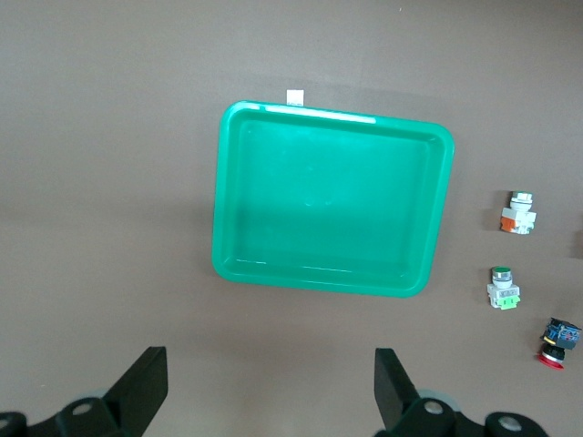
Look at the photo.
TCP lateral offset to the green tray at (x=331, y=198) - right 6.6 cm
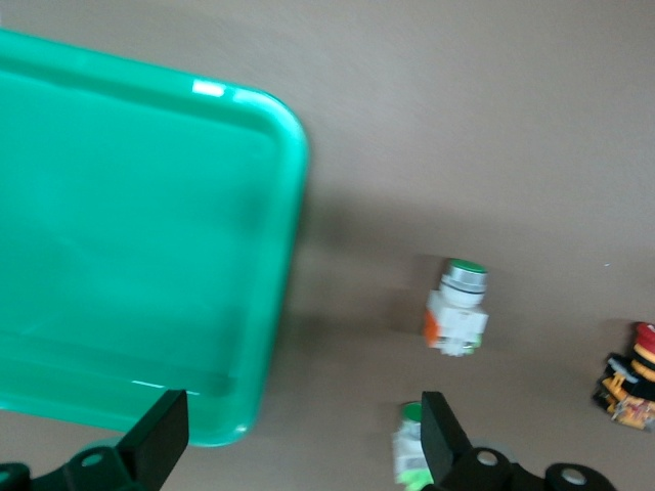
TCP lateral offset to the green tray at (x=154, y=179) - left 11.6 cm
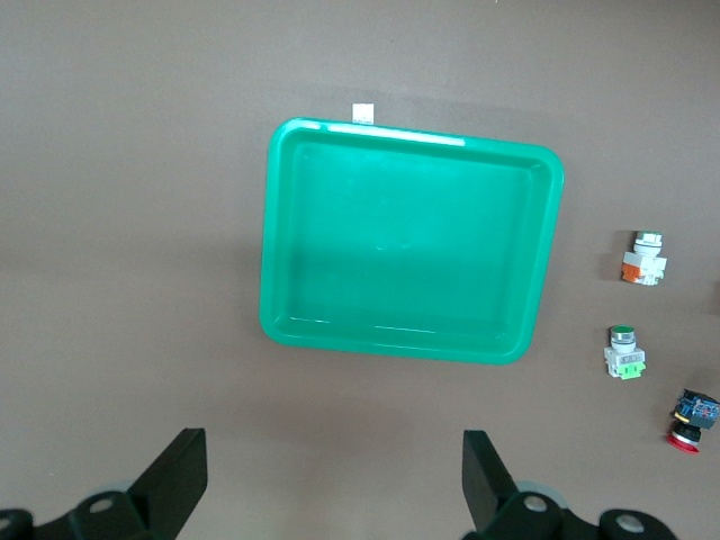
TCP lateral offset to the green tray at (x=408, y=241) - right 6.5 cm
